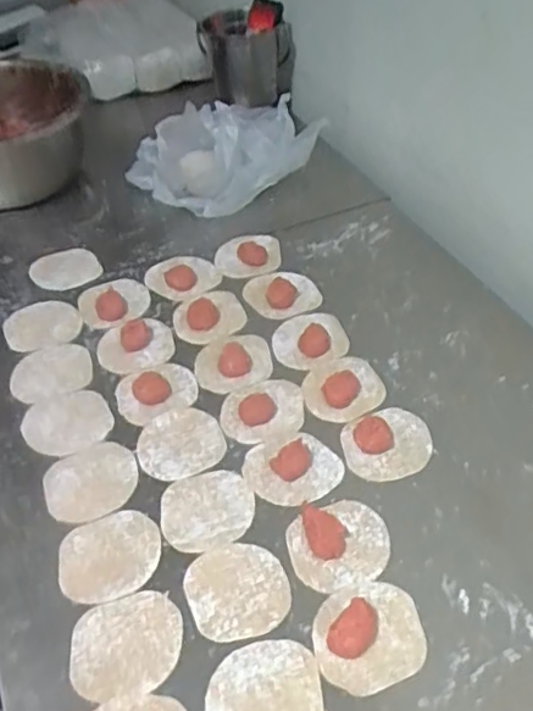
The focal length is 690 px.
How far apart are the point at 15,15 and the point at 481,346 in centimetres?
160.8

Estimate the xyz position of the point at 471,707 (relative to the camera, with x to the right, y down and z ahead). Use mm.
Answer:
(146, 251, 482)

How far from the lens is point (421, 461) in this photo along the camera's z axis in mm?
642

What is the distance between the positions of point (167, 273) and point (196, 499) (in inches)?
13.51

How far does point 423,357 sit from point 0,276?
57.7 centimetres

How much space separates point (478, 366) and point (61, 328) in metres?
0.476

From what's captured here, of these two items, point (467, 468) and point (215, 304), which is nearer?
point (467, 468)

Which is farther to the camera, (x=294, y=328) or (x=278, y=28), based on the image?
(x=278, y=28)

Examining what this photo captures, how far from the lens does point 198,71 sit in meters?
1.208

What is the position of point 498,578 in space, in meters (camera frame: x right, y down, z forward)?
(0.188, 0.181, 0.551)

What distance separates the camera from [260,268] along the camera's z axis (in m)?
0.874

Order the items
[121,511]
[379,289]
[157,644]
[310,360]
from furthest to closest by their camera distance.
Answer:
[379,289]
[310,360]
[121,511]
[157,644]

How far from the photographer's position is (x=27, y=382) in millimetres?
744

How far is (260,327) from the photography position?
0.797 metres

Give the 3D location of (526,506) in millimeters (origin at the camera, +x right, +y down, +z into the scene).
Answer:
(229, 133, 600)

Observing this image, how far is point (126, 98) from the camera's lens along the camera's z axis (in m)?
1.309

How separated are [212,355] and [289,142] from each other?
1.314 feet

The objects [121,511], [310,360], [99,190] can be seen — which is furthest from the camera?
[99,190]

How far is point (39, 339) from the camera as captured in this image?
0.802 meters

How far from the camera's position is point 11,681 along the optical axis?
1.689 feet

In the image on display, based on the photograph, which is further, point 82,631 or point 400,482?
point 400,482

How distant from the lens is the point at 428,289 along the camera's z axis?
2.713 ft

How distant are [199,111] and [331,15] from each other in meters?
0.370
